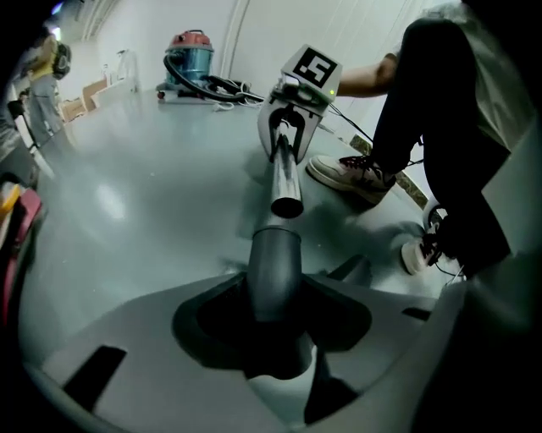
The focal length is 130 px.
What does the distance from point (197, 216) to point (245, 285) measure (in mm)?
141

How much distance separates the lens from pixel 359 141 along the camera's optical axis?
2.338 ft

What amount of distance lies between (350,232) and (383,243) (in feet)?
0.434

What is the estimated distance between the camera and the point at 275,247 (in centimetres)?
9.4

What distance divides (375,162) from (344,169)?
106 mm

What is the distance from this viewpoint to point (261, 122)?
0.186 metres

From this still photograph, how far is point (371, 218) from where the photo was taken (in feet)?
1.048

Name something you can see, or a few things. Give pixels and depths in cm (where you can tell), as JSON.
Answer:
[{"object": "canister vacuum", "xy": [190, 52]}, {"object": "shiny metal wand", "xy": [286, 191], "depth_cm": 13.0}, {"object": "floor nozzle", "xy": [276, 271], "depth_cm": 8.1}]

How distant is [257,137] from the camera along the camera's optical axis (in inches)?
15.25

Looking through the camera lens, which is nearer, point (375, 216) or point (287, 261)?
point (287, 261)

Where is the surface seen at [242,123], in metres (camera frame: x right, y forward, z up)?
(-0.113, 0.438, 0.360)

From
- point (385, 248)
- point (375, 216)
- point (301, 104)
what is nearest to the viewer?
point (301, 104)

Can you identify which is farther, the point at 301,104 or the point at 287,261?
the point at 301,104

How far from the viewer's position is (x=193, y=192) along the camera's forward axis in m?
0.199

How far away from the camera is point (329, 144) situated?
60.1 centimetres

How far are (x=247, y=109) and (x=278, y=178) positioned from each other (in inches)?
28.04

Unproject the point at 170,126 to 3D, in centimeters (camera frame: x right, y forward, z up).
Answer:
(-33.7, 31.2, 29.4)

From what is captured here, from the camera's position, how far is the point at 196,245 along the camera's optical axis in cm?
15.3
